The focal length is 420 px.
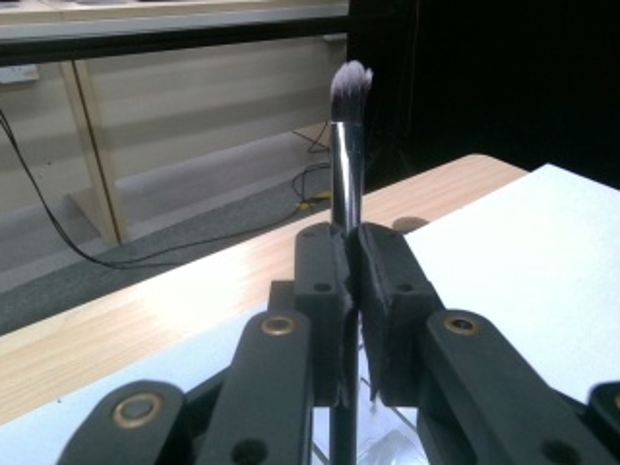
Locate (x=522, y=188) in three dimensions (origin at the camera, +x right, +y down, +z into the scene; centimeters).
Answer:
(25.4, -5.2, 50.3)

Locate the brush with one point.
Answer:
[345, 146]

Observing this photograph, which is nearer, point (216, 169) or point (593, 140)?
point (593, 140)

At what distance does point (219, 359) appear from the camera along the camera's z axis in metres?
0.277

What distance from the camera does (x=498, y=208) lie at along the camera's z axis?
46.4 cm

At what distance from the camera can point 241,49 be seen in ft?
4.673

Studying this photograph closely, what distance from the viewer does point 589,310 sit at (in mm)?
336

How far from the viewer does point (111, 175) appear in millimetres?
1323

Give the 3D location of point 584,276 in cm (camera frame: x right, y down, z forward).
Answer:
(24.3, 3.9, 37.3)

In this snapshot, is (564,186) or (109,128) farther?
(109,128)

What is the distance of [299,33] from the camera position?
1068mm

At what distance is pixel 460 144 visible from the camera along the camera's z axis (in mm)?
1336

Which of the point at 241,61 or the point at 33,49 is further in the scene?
the point at 241,61

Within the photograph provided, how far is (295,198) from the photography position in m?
1.823

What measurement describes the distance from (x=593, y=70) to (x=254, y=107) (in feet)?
3.472

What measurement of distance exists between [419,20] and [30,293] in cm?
145.7

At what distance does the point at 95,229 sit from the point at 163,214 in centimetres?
24.3

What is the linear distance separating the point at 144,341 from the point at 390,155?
1334 millimetres
